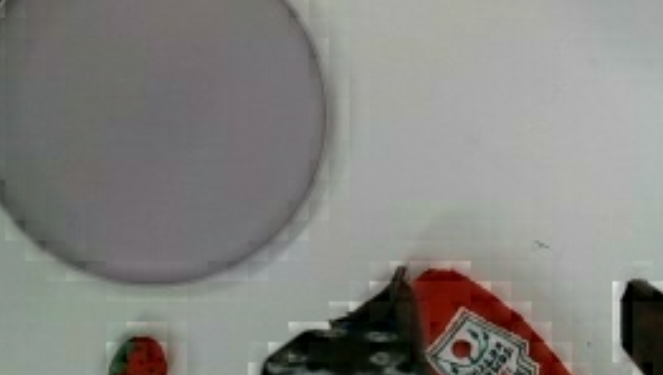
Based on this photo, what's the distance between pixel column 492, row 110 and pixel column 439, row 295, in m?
It's about 0.134 m.

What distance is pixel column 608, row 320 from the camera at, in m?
That's 0.544 m.

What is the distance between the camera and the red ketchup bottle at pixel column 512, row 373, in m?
It's about 0.517 m away.

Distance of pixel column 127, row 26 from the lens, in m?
Pixel column 127, row 26 sits about 0.510 m away.

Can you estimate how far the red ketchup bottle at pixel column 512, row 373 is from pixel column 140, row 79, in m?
roughly 0.313 m

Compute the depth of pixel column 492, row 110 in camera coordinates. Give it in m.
Roughly 0.542 m.

